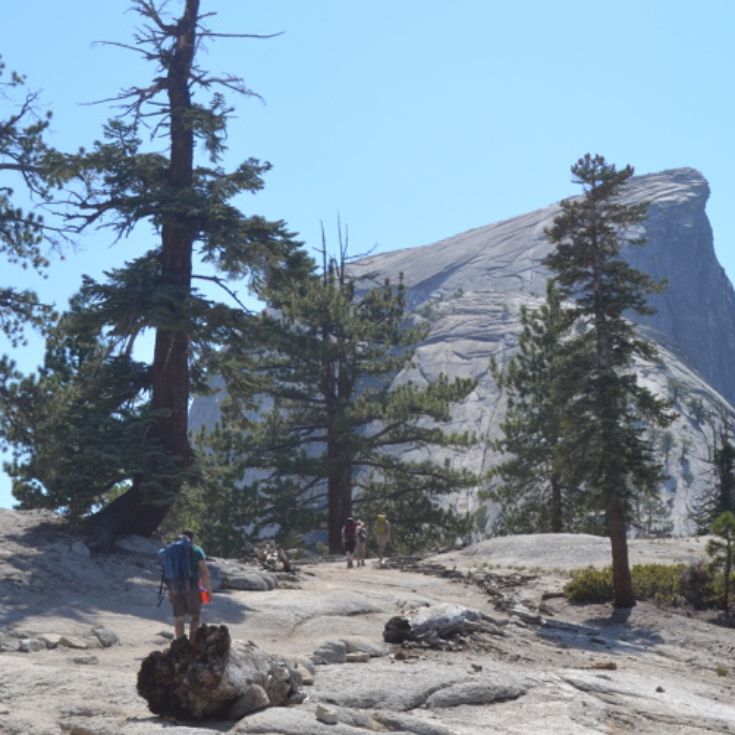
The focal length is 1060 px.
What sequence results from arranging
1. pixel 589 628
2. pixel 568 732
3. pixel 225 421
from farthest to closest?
pixel 225 421, pixel 589 628, pixel 568 732

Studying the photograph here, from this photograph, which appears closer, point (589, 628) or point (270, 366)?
point (589, 628)

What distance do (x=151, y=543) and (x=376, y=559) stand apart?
1026 cm

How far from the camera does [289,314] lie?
3540 cm

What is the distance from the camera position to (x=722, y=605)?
24.5 m

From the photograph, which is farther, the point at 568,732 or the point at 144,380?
the point at 144,380

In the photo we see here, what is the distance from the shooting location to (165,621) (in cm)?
1675

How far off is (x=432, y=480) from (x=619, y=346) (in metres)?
12.7

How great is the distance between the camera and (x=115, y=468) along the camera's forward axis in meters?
20.9

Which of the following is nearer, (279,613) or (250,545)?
(279,613)

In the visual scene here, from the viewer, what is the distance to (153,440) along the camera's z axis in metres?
22.3

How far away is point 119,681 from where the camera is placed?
36.9 feet

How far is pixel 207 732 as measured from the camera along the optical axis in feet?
29.3

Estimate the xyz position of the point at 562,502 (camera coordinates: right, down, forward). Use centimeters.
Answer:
(680, 471, 3700)

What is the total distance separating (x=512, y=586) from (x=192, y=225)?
11294 millimetres

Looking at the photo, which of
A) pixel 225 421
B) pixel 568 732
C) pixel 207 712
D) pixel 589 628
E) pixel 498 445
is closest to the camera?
pixel 207 712

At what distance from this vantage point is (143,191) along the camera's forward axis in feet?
78.6

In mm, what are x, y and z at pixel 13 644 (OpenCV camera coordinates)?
(-4310, 3380, 12883)

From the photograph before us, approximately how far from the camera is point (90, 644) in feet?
45.0

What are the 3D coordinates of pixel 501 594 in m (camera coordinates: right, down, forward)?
(2.88, 4.91, 22.89)

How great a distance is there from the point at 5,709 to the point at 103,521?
11791 mm

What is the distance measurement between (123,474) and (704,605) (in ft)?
45.1

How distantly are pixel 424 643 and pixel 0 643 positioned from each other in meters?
6.33
